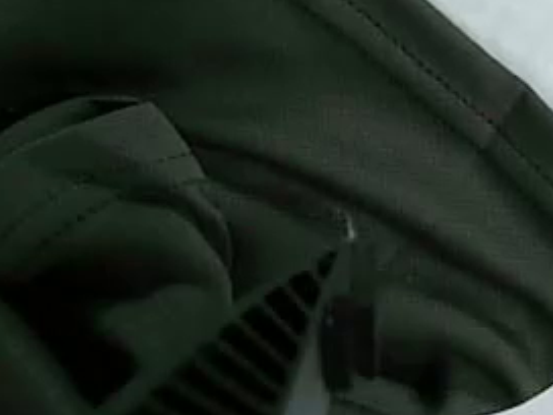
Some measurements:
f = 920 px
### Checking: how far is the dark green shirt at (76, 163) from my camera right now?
Looks like 0.179 m.

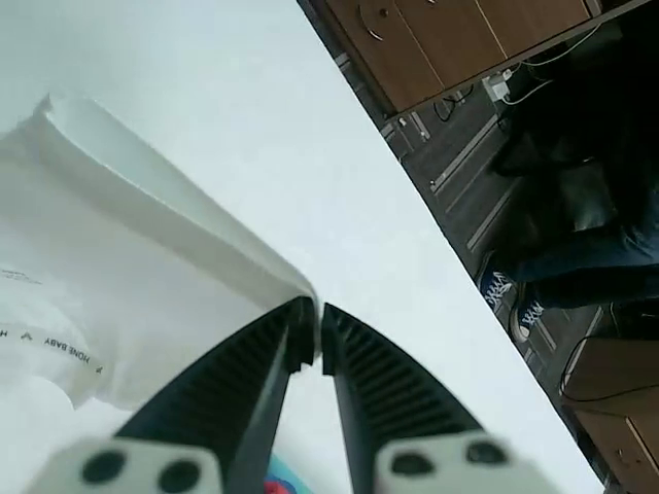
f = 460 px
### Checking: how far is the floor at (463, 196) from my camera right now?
Looks like 1.475 m.

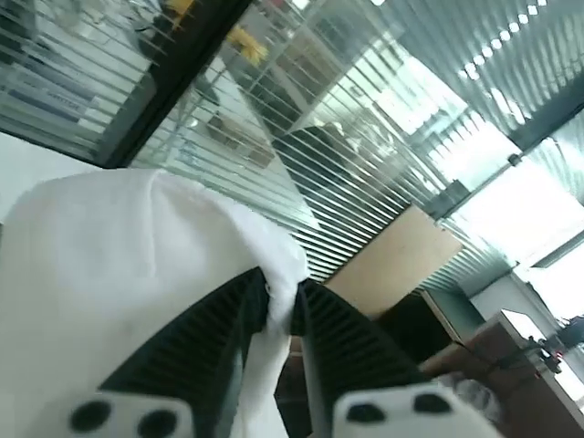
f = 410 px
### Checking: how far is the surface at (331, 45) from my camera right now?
Looks like 0.725 m.

